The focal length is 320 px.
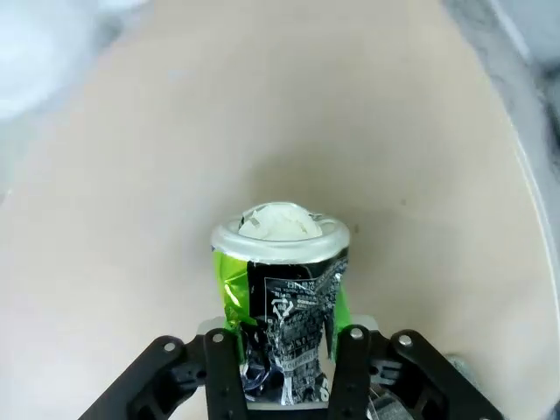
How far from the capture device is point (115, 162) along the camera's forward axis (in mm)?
185

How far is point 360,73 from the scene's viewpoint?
0.169 meters

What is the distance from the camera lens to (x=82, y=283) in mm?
210

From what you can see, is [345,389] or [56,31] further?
[56,31]

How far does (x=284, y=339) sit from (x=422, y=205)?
125 millimetres

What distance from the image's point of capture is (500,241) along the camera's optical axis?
19.4 cm

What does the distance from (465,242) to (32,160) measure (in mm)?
322

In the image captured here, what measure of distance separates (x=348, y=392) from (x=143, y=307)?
0.180 metres

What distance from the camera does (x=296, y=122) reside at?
178 mm

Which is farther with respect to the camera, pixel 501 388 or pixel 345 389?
pixel 501 388

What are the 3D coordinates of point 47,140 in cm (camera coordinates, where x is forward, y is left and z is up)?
(18.1, 16.9, 5.5)

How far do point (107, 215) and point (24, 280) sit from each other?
0.407 feet

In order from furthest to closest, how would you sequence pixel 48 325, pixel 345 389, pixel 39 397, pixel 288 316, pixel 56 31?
pixel 39 397, pixel 48 325, pixel 56 31, pixel 288 316, pixel 345 389

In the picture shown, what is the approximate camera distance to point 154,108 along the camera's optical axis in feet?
0.577

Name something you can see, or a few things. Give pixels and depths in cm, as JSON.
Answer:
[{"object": "can", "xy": [280, 283], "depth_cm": 11.8}]

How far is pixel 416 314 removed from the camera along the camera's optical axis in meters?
0.210

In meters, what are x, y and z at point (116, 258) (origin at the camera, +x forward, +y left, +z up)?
(0.203, 0.116, -0.030)

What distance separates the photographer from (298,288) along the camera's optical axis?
0.118 meters
